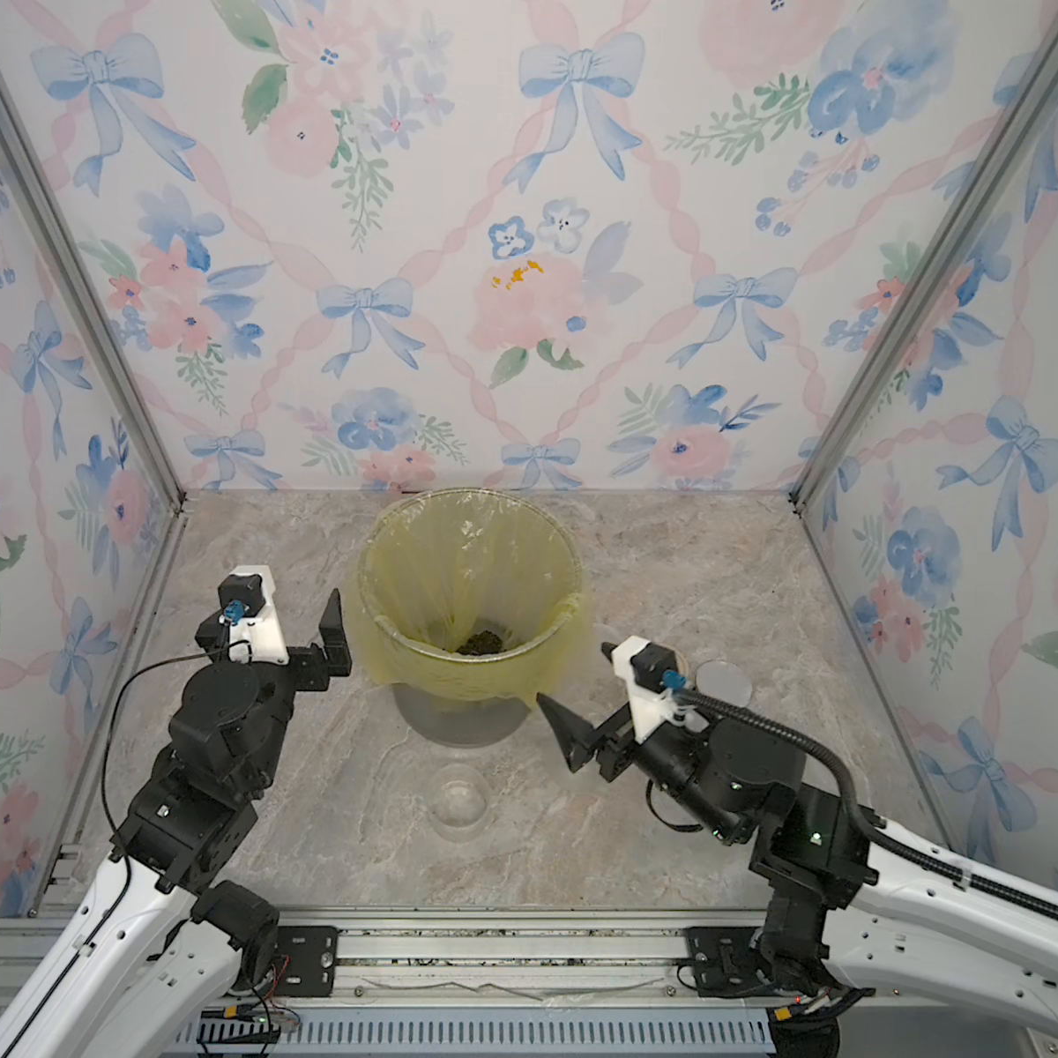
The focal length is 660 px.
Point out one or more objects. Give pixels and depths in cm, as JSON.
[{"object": "grey mesh trash bin", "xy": [461, 722], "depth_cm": 95.1}, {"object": "yellow plastic bin liner", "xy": [494, 578], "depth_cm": 89.6}]
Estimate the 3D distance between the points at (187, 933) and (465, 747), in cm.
41.1
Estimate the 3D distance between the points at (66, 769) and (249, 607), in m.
0.608
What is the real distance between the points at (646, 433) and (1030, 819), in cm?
74.6
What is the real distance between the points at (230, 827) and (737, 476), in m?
1.092
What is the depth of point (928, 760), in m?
0.955
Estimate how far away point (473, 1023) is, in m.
0.725
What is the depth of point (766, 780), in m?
0.493
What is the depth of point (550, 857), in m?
0.836
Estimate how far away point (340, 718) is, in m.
0.953
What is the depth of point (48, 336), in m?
0.902
